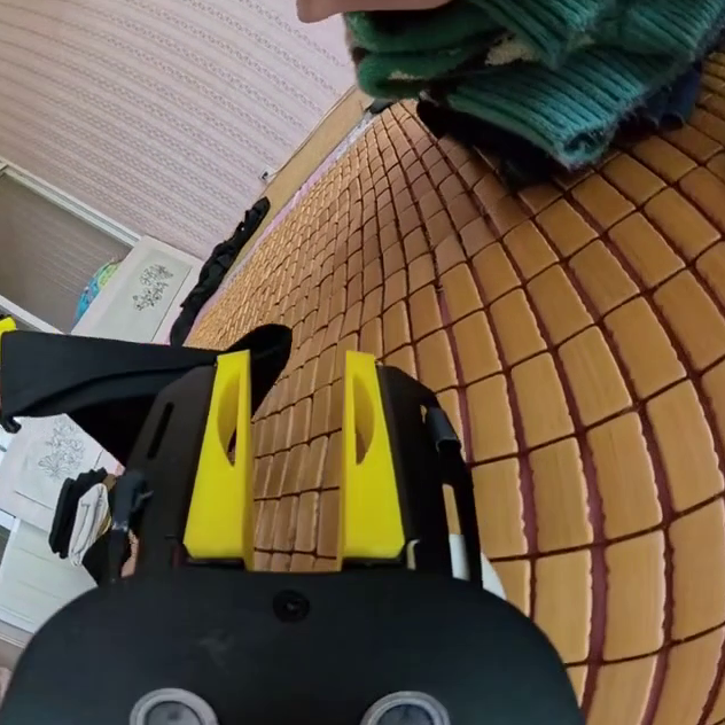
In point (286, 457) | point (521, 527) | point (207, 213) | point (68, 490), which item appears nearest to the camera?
point (521, 527)

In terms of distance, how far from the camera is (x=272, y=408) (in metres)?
0.31

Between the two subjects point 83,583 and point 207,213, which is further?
point 207,213

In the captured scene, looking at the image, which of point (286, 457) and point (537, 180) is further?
point (286, 457)

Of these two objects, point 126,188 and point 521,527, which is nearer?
point 521,527

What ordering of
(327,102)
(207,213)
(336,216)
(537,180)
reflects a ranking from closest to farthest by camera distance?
(537,180) < (336,216) < (327,102) < (207,213)

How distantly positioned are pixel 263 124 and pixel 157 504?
6.319ft

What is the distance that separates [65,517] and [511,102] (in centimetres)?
137.3

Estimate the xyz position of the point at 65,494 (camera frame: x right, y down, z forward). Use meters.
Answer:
(-0.989, 0.481, 0.732)

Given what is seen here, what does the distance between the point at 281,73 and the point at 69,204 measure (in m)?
1.78

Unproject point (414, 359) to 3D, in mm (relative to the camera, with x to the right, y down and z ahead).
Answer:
(33, -2, 200)

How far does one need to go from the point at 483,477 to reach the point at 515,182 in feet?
0.61

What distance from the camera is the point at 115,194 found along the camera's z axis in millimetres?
1556

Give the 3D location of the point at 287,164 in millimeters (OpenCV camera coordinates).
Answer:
(-342, -1006, 1414)

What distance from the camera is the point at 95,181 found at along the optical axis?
144.4cm

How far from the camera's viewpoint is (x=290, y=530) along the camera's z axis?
0.20m

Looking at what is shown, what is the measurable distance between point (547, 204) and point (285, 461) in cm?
26.0

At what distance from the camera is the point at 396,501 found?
0.07 m

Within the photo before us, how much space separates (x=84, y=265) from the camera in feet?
5.87

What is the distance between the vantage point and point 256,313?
1.747 ft

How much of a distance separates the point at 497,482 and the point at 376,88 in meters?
0.23

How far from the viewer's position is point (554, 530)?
0.333 ft

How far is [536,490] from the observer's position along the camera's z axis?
0.12 metres
